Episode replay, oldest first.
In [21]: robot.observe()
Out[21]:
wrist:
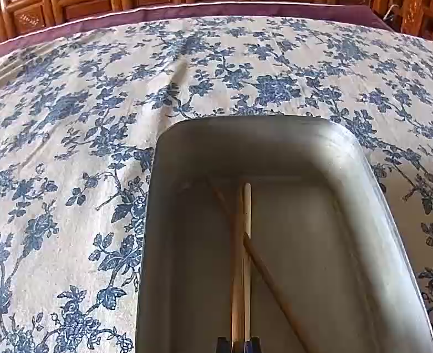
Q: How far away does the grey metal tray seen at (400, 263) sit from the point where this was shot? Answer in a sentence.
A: In camera coordinates, the grey metal tray seen at (400, 263) has a depth of 13.8 centimetres.
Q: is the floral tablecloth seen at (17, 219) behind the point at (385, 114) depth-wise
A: nope
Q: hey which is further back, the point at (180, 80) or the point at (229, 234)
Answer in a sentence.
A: Between the point at (180, 80) and the point at (229, 234), the object deeper in the scene is the point at (180, 80).
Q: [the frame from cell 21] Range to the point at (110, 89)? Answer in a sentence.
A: The point at (110, 89) lies at roughly 37.3 centimetres from the camera.
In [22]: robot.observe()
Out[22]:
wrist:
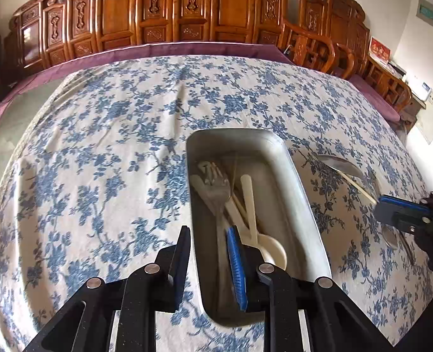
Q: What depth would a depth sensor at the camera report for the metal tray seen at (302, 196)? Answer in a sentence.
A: The metal tray seen at (302, 196) is at a depth of 19.4 centimetres.
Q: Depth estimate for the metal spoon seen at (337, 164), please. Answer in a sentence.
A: The picture puts the metal spoon seen at (337, 164) at a depth of 30.0 centimetres.
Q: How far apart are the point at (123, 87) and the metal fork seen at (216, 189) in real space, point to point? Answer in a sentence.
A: In the real scene, the point at (123, 87) and the metal fork seen at (216, 189) are separated by 34.6 centimetres, point to point.
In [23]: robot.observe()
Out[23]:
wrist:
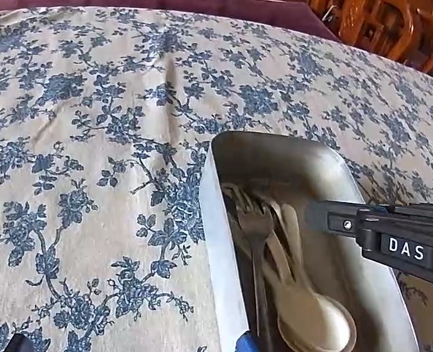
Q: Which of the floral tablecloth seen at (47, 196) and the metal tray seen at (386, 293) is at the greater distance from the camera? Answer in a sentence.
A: Between the metal tray seen at (386, 293) and the floral tablecloth seen at (47, 196), the one that lies farther from the camera is the floral tablecloth.
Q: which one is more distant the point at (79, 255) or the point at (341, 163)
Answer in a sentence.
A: Checking the point at (79, 255) against the point at (341, 163), the farther from the camera turns out to be the point at (341, 163).
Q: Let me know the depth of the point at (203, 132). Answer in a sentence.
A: The point at (203, 132) sits 37.6 centimetres from the camera.
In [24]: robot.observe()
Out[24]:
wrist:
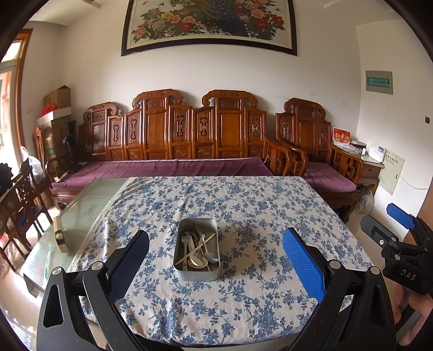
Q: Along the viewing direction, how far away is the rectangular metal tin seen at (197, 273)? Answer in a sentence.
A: The camera's distance to the rectangular metal tin seen at (197, 273) comes out to 36.6 centimetres.
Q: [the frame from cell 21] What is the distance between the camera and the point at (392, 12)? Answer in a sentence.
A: The distance from the camera to the point at (392, 12) is 94.6 centimetres.
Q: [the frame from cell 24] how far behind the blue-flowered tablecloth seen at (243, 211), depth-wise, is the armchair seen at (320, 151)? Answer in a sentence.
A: From the viewpoint, the armchair seen at (320, 151) is farther than the blue-flowered tablecloth seen at (243, 211) by approximately 85.9 centimetres.
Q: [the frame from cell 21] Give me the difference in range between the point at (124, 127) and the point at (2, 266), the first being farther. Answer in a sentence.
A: The range offset of the point at (124, 127) beyond the point at (2, 266) is 10.7 centimetres.
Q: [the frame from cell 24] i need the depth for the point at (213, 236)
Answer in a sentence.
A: From where the picture was taken, the point at (213, 236) is about 53.7 centimetres away.
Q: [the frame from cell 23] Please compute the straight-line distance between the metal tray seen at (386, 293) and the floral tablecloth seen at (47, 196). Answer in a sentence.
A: The estimated distance from the floral tablecloth seen at (47, 196) to the metal tray seen at (386, 293) is 27.0 centimetres.
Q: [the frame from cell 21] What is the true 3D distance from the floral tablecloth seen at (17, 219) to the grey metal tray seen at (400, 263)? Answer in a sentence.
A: Measured in 3D, the distance from the floral tablecloth seen at (17, 219) to the grey metal tray seen at (400, 263) is 26.2 centimetres.
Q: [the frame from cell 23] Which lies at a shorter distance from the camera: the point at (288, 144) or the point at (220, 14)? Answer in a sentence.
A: Comparing how far the point at (288, 144) and the point at (220, 14) are from the camera, the nearer is the point at (288, 144).
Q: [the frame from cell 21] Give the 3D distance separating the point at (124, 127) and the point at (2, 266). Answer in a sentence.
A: The distance from the point at (124, 127) to the point at (2, 266) is 16.4 centimetres.
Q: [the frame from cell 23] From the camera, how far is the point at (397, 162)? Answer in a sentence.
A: The distance between the lens and the point at (397, 162) is 44.4 centimetres.
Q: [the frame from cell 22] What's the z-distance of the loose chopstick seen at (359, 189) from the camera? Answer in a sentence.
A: The loose chopstick seen at (359, 189) lies at roughly 27.4 centimetres from the camera.
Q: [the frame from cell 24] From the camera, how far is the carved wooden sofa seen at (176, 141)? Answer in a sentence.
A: Seen from the camera, the carved wooden sofa seen at (176, 141) lies at a depth of 149.6 centimetres.
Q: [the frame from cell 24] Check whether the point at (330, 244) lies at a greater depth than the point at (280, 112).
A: nope
